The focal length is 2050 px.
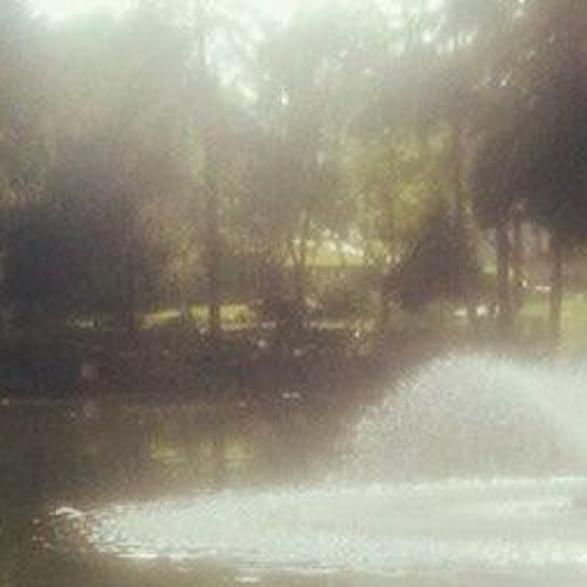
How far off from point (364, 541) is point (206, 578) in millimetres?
2895

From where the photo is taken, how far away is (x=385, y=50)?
6478 centimetres

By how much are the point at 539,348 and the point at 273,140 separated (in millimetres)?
15760

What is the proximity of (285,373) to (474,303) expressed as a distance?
9095mm

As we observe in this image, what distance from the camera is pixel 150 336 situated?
62844mm

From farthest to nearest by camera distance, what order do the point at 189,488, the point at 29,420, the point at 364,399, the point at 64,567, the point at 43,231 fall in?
1. the point at 43,231
2. the point at 364,399
3. the point at 29,420
4. the point at 189,488
5. the point at 64,567

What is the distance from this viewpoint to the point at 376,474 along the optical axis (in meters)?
29.9

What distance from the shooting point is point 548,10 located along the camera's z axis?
49.1m

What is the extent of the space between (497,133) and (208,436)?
1390 cm

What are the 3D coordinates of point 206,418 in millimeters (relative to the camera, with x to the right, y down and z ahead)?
(-1953, 2784, 45699)

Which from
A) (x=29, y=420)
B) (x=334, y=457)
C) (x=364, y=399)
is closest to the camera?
(x=334, y=457)

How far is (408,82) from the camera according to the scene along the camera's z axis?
6218 centimetres

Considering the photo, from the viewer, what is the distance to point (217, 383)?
2285 inches

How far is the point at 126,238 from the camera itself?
210 feet

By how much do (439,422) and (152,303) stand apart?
30.4m

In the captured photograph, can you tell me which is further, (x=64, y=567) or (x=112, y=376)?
(x=112, y=376)

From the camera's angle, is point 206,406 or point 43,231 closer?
point 206,406

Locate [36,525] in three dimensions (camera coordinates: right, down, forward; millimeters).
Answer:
(-2912, 2619, 23064)

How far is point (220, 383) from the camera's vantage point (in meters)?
58.1

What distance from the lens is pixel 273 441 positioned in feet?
123

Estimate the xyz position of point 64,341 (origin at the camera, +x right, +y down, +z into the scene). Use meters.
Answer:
(-6.73, 1.40, 60.09)

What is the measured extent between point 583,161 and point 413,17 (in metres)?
16.1

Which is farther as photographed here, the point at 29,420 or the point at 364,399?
the point at 364,399
